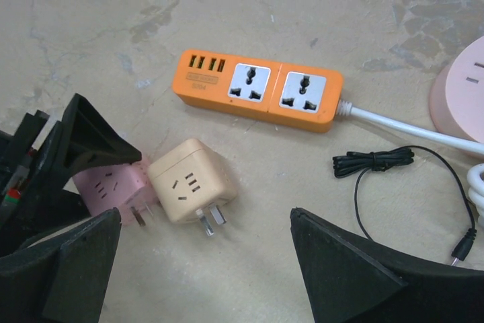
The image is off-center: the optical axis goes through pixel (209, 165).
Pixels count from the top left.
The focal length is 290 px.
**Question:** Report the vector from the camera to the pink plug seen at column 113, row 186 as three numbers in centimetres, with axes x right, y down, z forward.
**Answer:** (-8.6, 1.9, 26.5)

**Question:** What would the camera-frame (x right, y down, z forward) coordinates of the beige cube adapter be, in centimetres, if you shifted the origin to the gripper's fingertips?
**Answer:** (-1.0, -0.8, 9.4)

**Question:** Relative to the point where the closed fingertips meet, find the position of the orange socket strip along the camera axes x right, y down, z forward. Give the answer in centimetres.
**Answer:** (6.9, -9.0, 11.2)

